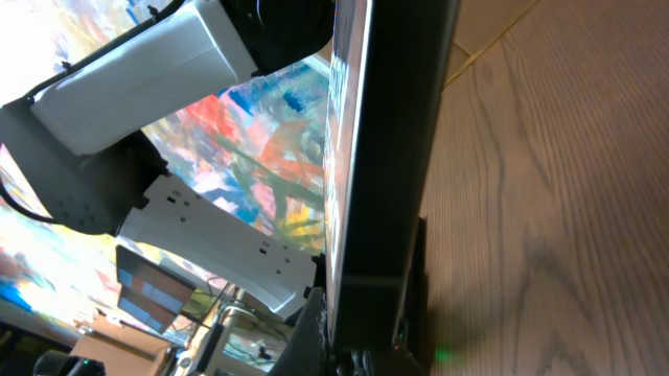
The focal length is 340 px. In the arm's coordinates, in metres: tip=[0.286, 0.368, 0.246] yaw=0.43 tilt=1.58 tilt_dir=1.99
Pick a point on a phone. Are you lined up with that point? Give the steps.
Phone: pixel (387, 137)
Spot straight below the gripper: below the picture
Gap right in the picture ~ 0.052 m
Gap up in the picture ~ -0.031 m (as if seen from straight overhead; perspective puts the point's pixel above the landing spot)
Picture right, in the arm's axes = (cos(yaw), sin(yaw)) = (cos(0.43), sin(0.43)) = (0.909, 0.417)
Picture up, in the arm's axes = (-sin(yaw), cos(yaw)) = (-0.417, 0.909)
Move = gap right * picture right + gap up * picture up = 0.052 * (0.909, 0.417) + (-0.031) * (-0.417, 0.909) = (0.060, -0.006) m
Goal = tip + move = (0.286, 0.368) + (0.060, -0.006) = (0.346, 0.362) m
Distance to move = sqrt(0.060**2 + (-0.006)**2) = 0.060 m
Lined up (within 0.02 m)? 0.060 >= 0.02, so no
